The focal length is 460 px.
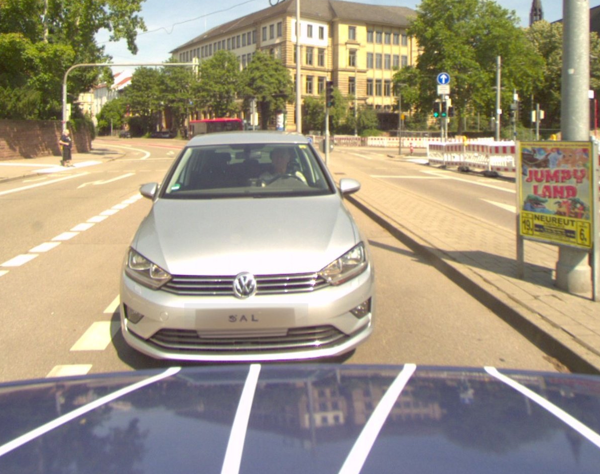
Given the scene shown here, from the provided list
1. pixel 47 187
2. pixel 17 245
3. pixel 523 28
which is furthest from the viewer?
pixel 523 28

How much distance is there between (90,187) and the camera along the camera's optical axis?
1419cm

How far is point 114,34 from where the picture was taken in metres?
24.7

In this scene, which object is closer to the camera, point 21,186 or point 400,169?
point 21,186

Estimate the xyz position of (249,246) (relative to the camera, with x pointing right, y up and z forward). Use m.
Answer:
(-0.35, -0.05, 3.13)

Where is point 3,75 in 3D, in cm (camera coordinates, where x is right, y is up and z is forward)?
(-1574, 835, 2163)

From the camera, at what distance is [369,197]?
10.7 metres

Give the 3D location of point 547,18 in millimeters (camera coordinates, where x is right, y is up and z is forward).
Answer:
(33102, 29238, 60122)

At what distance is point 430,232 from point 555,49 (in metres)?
66.3

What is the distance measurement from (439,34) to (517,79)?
1082cm

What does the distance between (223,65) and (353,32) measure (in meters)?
22.6

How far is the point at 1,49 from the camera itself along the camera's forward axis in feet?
66.1

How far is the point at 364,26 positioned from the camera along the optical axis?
69860 millimetres

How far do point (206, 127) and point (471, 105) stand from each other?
32638mm

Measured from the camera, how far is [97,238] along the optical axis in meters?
7.45

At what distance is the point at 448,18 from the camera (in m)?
54.8

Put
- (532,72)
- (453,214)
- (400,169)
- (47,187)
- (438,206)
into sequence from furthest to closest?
(532,72) > (400,169) > (47,187) > (438,206) > (453,214)

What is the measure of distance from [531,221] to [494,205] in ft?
22.9

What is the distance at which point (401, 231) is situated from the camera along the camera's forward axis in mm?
7248

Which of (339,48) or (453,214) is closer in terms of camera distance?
(453,214)

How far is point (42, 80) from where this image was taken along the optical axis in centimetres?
2328

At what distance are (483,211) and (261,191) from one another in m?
6.47

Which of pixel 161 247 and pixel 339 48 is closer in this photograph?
pixel 161 247
